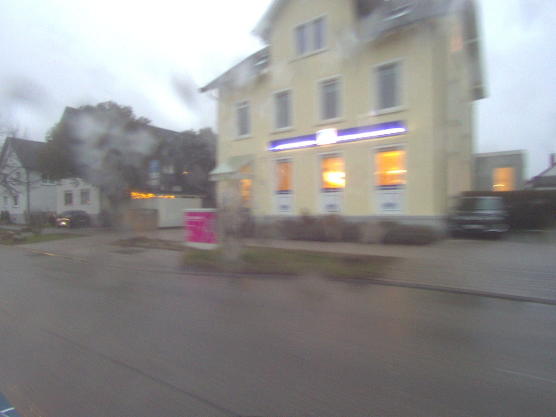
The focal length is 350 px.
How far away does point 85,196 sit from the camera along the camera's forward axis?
30.9 metres

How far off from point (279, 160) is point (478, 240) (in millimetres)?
9576

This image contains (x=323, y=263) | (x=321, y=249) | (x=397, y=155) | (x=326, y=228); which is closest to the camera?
(x=323, y=263)

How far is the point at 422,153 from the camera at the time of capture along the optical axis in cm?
1433

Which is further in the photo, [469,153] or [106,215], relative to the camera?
[106,215]

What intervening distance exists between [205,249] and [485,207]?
10266mm

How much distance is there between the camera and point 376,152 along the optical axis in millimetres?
15482

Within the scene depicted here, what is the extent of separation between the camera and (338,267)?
8956mm

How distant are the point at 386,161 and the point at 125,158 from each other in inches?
639

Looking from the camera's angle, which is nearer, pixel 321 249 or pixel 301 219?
pixel 321 249

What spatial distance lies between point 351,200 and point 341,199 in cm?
65

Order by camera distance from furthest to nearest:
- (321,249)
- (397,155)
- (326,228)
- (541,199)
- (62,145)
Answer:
(62,145)
(541,199)
(397,155)
(326,228)
(321,249)

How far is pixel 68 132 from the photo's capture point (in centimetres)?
2233

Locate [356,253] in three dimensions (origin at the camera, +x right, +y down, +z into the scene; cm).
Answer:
(234, 131, 1061)

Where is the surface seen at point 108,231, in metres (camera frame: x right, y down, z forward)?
(-12.59, 1.70, 25.04)

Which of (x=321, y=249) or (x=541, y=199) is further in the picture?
(x=541, y=199)

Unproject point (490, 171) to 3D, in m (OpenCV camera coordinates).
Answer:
(13.26, -2.23, 22.66)

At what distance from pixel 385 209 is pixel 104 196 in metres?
23.8

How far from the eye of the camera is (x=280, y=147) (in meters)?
18.1

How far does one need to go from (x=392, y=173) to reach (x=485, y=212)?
4790mm

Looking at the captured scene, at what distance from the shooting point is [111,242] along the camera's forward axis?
1690 centimetres

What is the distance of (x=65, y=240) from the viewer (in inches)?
733

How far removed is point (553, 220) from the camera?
627 inches
